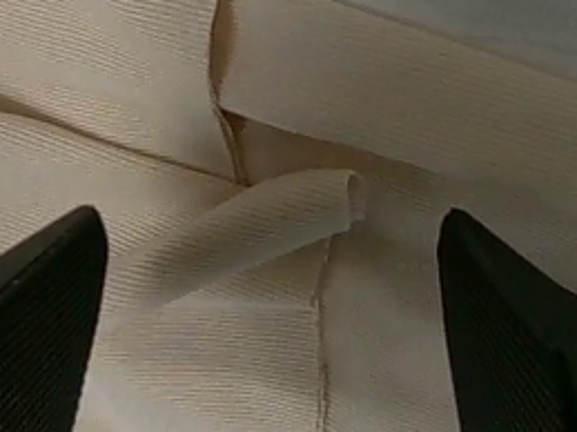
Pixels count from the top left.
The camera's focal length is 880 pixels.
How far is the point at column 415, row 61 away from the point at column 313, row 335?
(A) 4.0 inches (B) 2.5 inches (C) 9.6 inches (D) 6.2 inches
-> (B) 2.5 inches
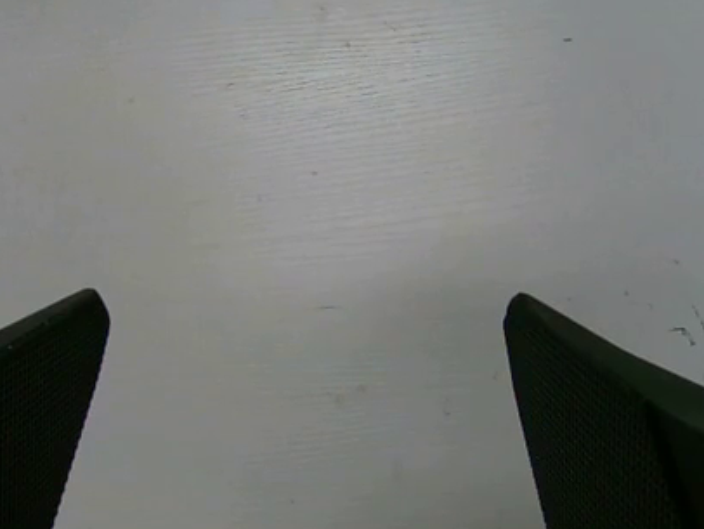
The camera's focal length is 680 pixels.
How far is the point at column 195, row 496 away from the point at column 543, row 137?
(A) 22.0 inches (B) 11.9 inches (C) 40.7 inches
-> (B) 11.9 inches
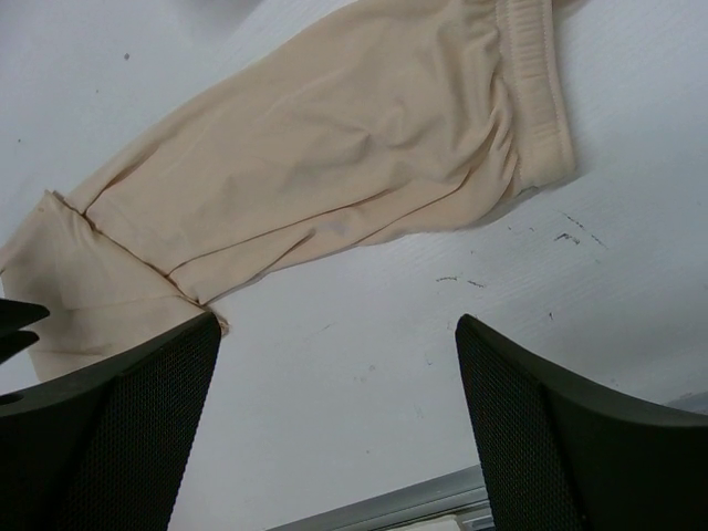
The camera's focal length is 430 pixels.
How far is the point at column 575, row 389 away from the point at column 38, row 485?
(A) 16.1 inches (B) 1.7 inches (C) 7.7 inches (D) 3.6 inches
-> (D) 3.6 inches
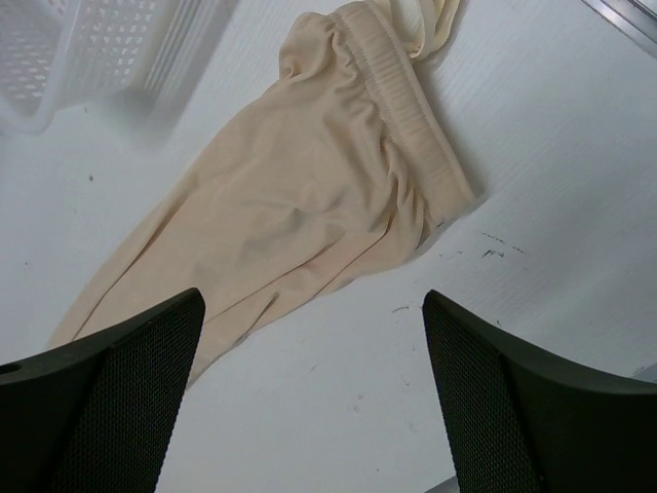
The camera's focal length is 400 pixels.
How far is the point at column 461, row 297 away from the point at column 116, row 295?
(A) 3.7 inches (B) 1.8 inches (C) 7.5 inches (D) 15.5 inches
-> (D) 15.5 inches
